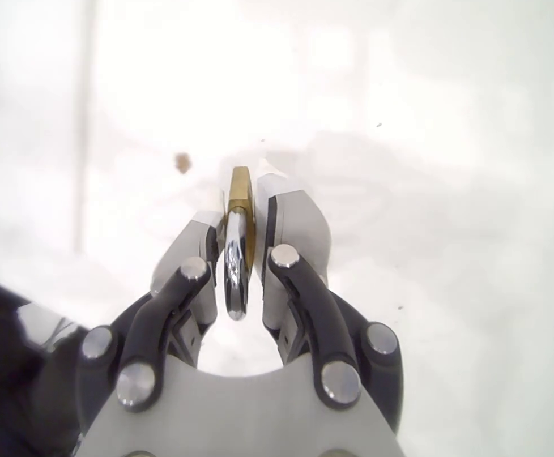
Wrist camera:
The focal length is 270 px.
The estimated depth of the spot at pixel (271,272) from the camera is 8.7 centimeters.
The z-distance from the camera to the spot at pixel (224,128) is 14.3 centimeters.
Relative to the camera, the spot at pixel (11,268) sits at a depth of 27.0 centimeters.
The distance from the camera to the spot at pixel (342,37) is 11.1 centimeters.
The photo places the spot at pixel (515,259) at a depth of 15.5 centimeters.
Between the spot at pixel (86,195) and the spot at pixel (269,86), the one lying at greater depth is the spot at pixel (86,195).
